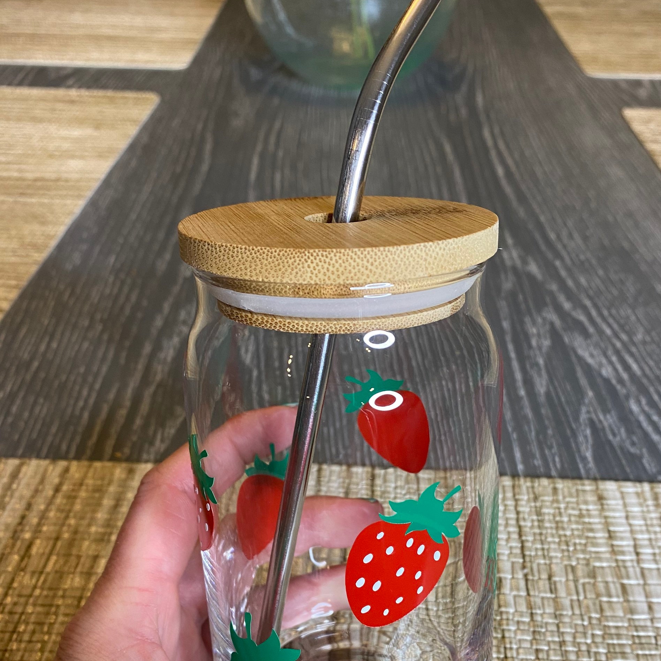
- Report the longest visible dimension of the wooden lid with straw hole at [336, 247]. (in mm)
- 70 mm
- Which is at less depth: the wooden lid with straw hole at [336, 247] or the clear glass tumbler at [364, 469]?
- The wooden lid with straw hole
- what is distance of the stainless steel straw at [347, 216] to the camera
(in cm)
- 32.6 cm
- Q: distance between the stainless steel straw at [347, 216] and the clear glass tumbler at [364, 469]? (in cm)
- 8.5 cm
